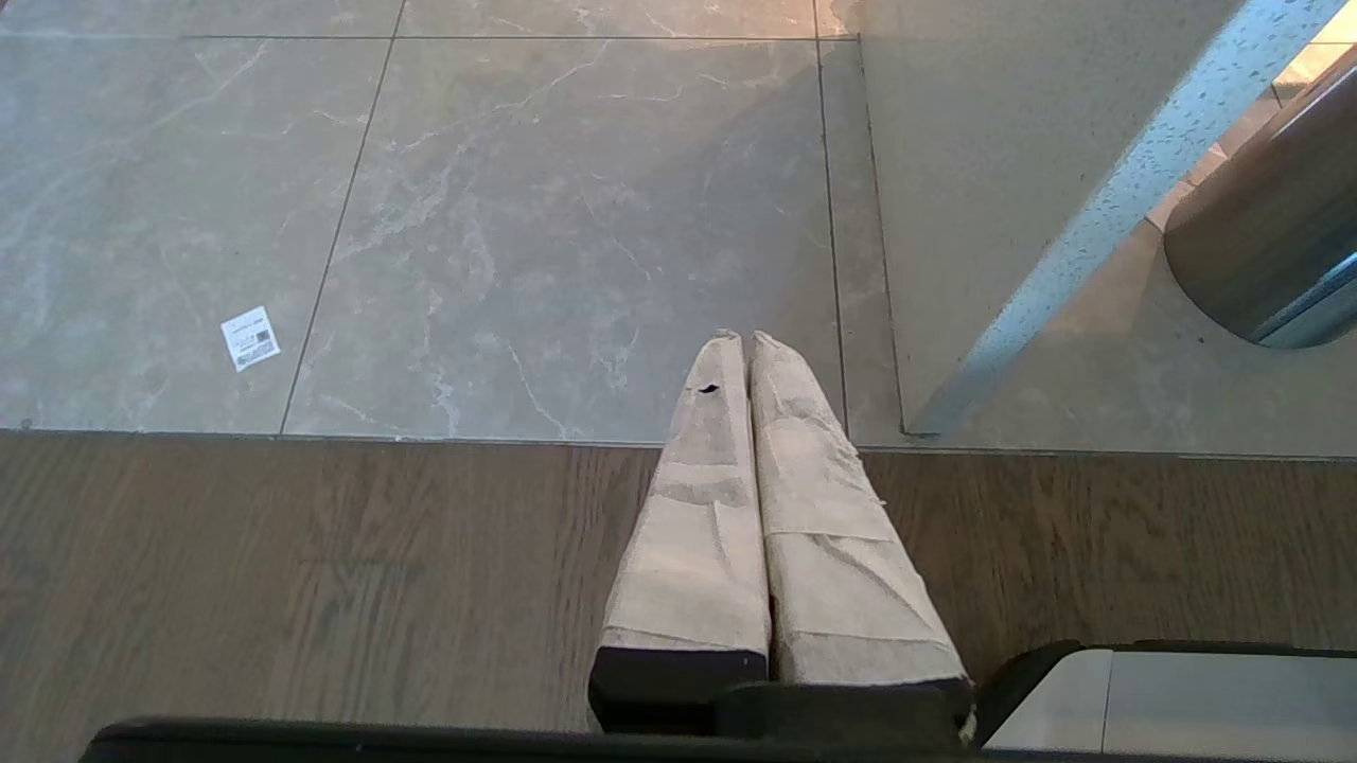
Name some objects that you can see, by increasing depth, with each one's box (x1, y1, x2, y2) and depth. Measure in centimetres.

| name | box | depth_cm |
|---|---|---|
| shiny metal cylinder | [1164, 47, 1357, 349] | 69.7 |
| white paper label | [221, 306, 281, 373] | 79.6 |

